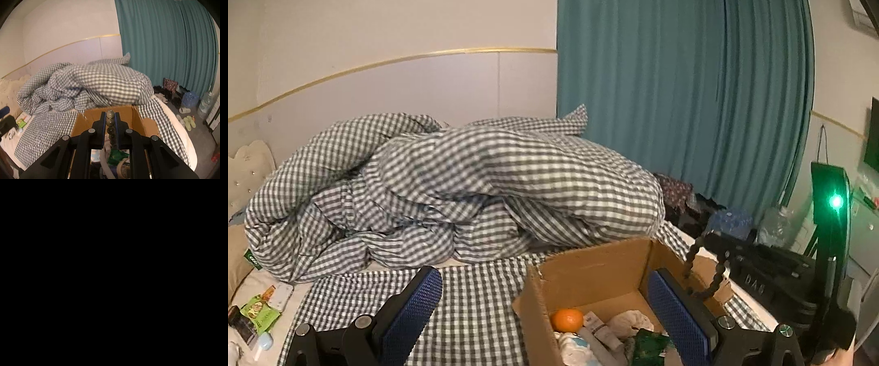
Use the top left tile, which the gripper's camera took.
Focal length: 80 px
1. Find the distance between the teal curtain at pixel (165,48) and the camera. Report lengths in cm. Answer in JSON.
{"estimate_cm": 126.6}
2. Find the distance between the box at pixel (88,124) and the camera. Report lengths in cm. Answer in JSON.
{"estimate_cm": 38.0}
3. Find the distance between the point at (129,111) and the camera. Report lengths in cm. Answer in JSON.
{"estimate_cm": 35.5}
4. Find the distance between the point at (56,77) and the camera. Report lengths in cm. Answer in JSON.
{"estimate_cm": 50.4}
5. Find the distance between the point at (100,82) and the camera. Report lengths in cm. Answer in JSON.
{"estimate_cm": 38.7}
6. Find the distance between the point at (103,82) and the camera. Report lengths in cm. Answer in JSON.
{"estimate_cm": 38.6}
